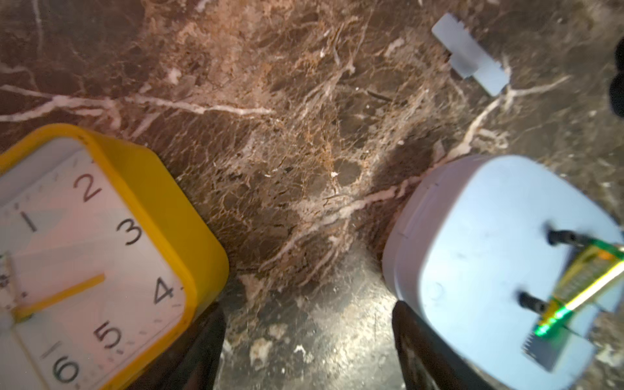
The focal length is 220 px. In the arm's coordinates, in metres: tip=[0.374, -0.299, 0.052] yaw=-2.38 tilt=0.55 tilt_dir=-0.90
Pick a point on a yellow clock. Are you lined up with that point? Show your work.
Yellow clock: at (113, 259)
Spot straight below the gripper: (303, 284)
Gap right in the image ≈ -0.085 m
Gap up in the image ≈ 0.021 m
Image right, in the arm's axes = (cos(yaw), sin(yaw)) = (cos(-2.38), sin(-2.38)) = (-0.724, -0.690)
Image up, in the arm's axes = (-sin(yaw), cos(yaw)) = (0.690, -0.724)
Move = gap right * image right + gap up * image up = -0.085 * (-0.724, -0.690) + 0.021 * (0.690, -0.724) = (0.076, 0.043) m
New position = tip + move = (0.374, -0.299) + (0.076, 0.043) = (0.450, -0.256) m
Length of the move = sqrt(0.076^2 + 0.043^2) = 0.087 m
Lined up (within 0.02 m)? 0.087 >= 0.02, so no
